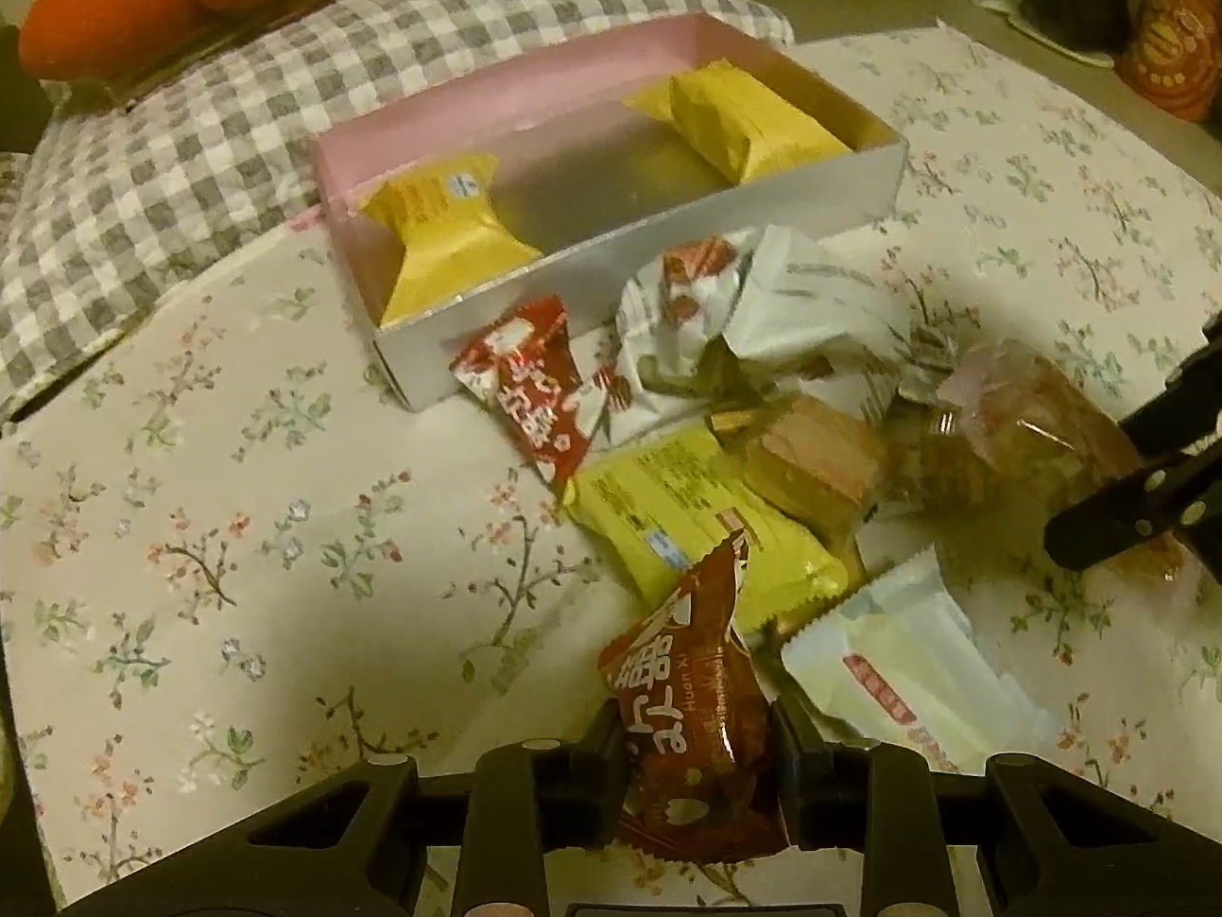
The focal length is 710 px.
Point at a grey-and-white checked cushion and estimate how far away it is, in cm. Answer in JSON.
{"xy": [146, 230], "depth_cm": 27.4}
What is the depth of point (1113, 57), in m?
1.17
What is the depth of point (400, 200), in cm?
26.6
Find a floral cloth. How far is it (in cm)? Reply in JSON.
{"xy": [267, 576], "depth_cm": 23.5}
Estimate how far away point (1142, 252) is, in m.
0.34
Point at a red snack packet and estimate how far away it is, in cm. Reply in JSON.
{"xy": [682, 678], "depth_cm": 13.7}
